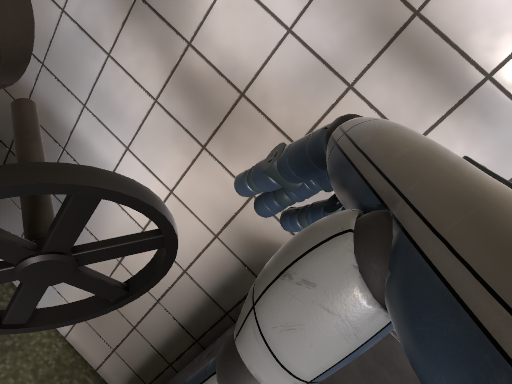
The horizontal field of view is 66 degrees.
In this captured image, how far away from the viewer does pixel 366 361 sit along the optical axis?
70.0 cm

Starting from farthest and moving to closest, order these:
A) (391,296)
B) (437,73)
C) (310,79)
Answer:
(310,79) → (437,73) → (391,296)

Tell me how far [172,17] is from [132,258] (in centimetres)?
61.4

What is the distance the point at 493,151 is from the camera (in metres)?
0.641

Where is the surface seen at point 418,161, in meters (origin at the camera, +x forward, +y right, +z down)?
(0.087, 0.036, -0.007)

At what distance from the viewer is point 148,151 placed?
3.015 feet

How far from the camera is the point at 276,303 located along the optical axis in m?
0.087

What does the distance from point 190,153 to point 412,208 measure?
82.2 cm

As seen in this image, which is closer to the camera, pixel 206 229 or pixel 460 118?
pixel 460 118

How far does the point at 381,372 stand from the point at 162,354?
669 millimetres

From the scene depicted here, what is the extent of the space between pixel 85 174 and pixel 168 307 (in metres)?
0.883

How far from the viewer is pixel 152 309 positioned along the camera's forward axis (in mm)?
1089

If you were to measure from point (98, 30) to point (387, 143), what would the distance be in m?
0.923

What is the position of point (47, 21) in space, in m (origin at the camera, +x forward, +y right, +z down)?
(0.914, -0.484, -0.396)

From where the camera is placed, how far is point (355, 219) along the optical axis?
86 mm

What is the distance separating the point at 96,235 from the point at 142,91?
443 millimetres

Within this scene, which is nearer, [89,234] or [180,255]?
[180,255]

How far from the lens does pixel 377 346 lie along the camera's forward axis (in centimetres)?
75.0

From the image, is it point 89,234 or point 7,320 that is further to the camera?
point 89,234

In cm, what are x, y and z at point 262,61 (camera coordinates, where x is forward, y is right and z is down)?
(74.4, 1.2, -24.7)

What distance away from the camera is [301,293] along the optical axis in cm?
8.3

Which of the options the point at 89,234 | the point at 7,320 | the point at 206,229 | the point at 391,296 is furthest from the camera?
the point at 89,234

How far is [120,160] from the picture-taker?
96.4 cm
